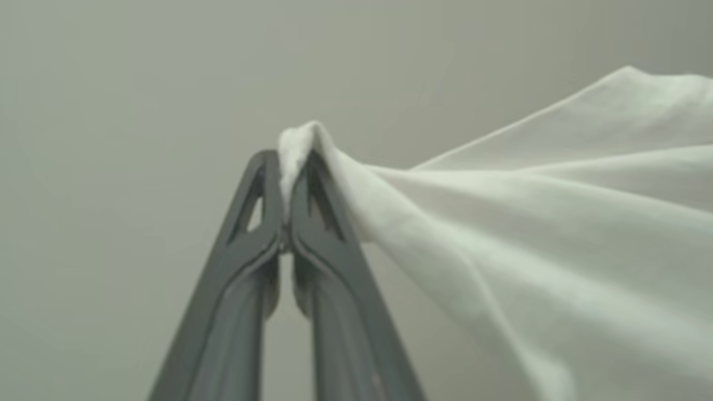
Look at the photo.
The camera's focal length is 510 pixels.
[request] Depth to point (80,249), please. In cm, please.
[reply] ~26.4 centimetres
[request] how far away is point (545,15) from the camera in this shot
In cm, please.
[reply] ~37.1 centimetres
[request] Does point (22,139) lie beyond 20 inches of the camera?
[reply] no
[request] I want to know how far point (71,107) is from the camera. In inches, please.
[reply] ~9.9 inches
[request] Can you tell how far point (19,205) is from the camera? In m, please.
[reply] ~0.234 metres
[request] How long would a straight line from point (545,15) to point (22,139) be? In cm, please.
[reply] ~34.9 centimetres
